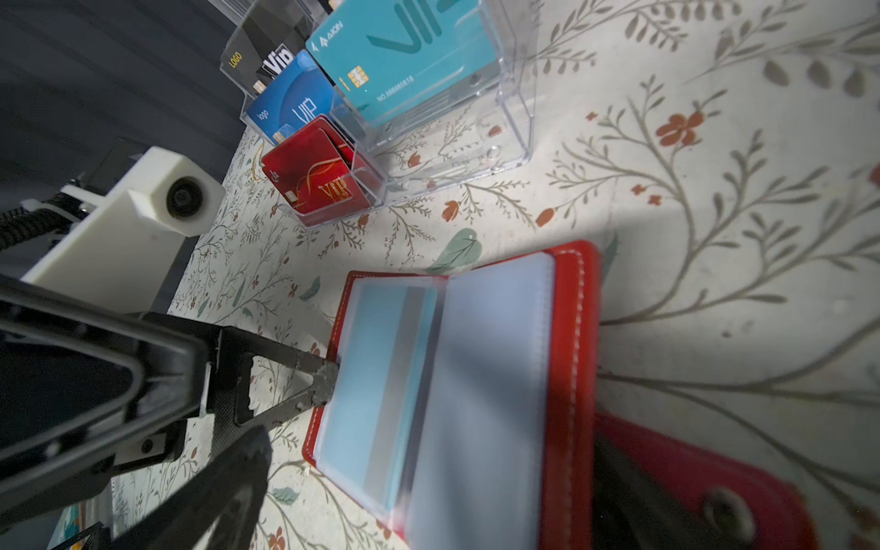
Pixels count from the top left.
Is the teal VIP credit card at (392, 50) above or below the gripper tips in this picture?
The teal VIP credit card at (392, 50) appears above the gripper tips in the picture.
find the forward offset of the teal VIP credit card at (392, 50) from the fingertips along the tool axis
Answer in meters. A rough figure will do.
0.12 m forward.
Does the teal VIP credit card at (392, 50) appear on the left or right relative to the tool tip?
Confirmed: left.
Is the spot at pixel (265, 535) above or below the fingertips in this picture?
In the picture, the spot at pixel (265, 535) is below the fingertips.
